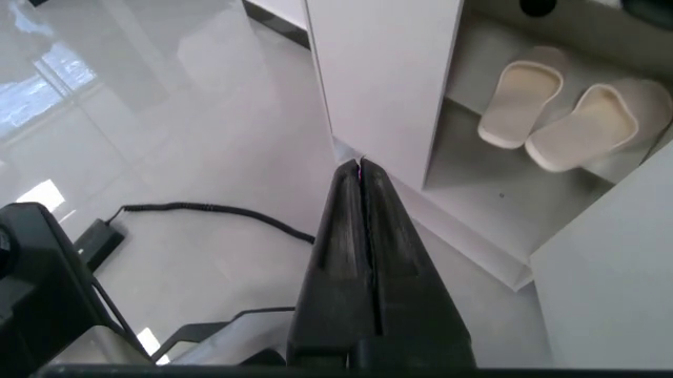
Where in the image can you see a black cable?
(210, 208)

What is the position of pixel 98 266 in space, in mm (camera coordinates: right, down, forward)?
(-677, 226, 976)

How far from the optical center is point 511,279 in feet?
2.44

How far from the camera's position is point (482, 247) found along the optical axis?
0.76m

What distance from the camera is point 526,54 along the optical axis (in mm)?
609

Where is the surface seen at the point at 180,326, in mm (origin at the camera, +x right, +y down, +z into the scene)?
(-390, 350, 861)

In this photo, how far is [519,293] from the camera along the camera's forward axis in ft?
2.46

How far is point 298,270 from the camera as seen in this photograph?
857 mm

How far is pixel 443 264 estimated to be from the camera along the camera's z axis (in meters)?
0.81

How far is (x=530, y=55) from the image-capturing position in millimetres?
600

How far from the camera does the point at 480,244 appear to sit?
0.76 meters
